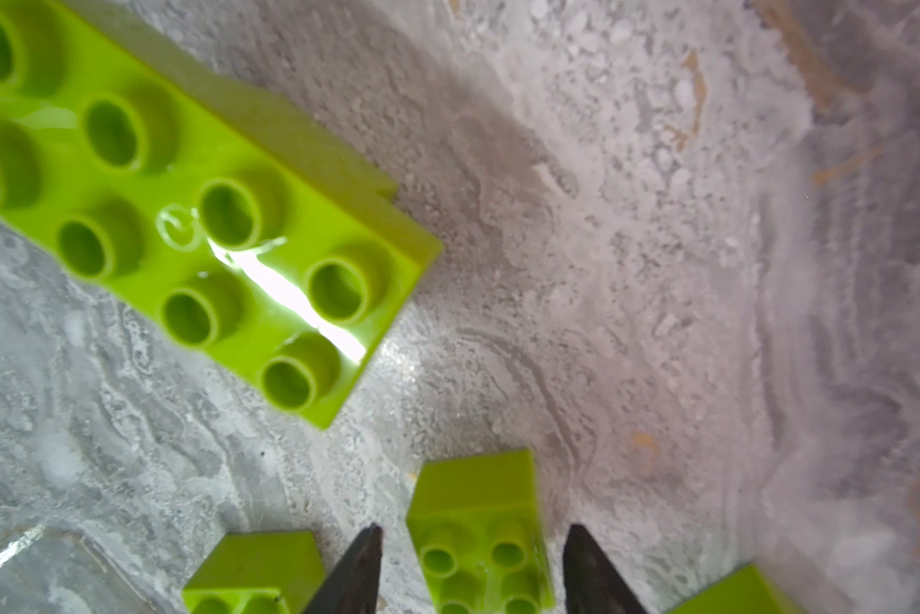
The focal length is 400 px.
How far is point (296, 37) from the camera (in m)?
0.081
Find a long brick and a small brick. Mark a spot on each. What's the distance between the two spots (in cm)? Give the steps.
Long brick: at (177, 206), depth ~ 5.5 cm
Small brick: at (479, 540), depth ~ 9.5 cm
Offset in the image plane ~ 7.7 cm
Depth offset = 9.5 - 5.5 = 4.0 cm
Straight-line distance = sqrt(offset in the image plane**2 + depth offset**2) = sqrt(7.7**2 + 4.0**2) = 8.7 cm
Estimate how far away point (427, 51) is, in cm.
8.0
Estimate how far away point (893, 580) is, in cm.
10.9
